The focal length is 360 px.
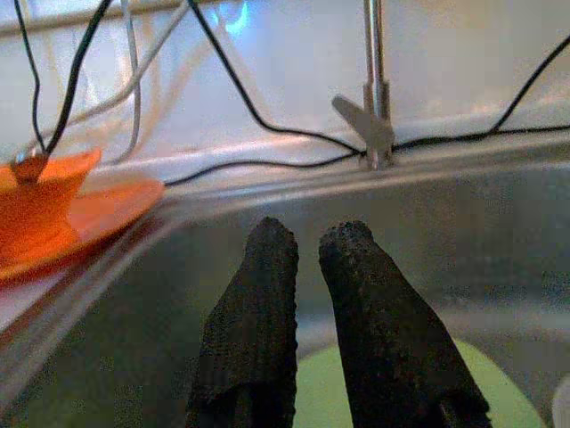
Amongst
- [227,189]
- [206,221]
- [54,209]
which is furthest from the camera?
[227,189]

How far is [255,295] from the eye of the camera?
69 millimetres

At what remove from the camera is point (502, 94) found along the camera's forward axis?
431 mm

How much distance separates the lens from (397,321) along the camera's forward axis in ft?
0.21

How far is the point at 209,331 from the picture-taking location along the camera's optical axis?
67 millimetres

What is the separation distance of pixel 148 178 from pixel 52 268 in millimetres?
202

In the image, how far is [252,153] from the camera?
1.448ft

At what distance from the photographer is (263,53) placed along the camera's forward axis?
0.41 metres

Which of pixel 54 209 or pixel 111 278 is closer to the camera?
pixel 111 278

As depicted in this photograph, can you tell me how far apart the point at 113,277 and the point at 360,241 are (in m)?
0.23

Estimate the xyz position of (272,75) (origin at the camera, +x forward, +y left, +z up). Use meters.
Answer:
(0.420, 0.012, 0.158)

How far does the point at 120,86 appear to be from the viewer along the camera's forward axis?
1.361ft

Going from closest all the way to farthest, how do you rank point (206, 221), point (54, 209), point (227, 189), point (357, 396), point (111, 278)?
point (357, 396), point (111, 278), point (54, 209), point (206, 221), point (227, 189)

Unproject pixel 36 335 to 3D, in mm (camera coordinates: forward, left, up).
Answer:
(196, 136, -70)

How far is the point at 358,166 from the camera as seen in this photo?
41.2cm

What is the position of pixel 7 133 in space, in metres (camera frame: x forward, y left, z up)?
(0.436, 0.339, 0.093)

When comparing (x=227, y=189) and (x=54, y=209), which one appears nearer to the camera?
(x=54, y=209)

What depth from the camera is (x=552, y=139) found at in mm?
392

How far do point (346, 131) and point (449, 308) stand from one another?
233mm

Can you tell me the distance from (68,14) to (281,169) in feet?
0.94

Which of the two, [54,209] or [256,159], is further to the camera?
[256,159]

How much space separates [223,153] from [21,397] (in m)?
0.33

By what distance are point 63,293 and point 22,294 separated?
1.21 inches
